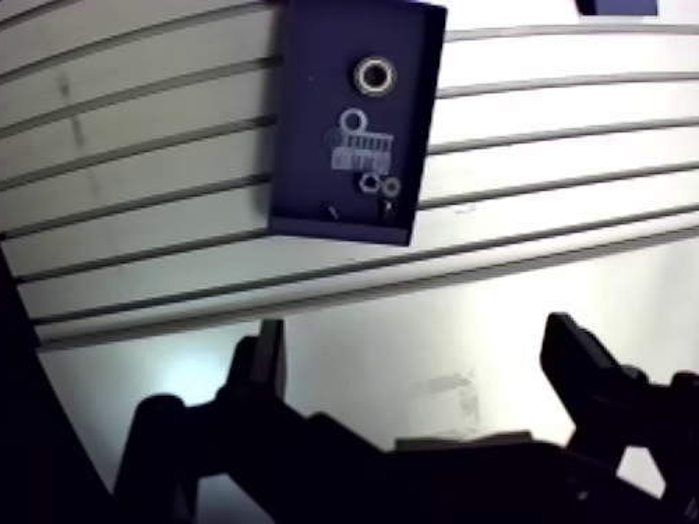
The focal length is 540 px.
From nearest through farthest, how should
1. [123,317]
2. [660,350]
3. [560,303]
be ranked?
1. [123,317]
2. [560,303]
3. [660,350]

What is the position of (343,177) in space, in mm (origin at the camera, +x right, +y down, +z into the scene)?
(-5, -73, 462)

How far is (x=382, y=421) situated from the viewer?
57.6 centimetres

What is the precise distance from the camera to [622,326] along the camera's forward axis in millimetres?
561

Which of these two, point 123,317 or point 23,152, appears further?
point 123,317

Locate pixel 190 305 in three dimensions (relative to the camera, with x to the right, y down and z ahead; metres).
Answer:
(-0.155, 0.043, 0.506)

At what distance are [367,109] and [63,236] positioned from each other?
0.309m

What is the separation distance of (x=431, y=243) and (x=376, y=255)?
0.178 ft

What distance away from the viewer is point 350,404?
0.561 meters

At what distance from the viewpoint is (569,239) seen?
20.46 inches

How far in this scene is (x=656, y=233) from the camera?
52.7cm

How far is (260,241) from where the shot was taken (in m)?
0.487

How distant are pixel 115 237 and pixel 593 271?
48.5 centimetres

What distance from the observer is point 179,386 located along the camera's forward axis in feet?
1.726

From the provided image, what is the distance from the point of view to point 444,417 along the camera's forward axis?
585 millimetres

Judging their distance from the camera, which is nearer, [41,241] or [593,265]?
[41,241]

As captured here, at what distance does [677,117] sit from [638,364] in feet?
0.983

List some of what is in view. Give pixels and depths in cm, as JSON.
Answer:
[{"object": "table", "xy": [138, 195], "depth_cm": 45.7}, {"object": "bearing", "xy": [371, 73], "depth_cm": 42.9}, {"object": "tray", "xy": [310, 131], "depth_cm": 44.5}]
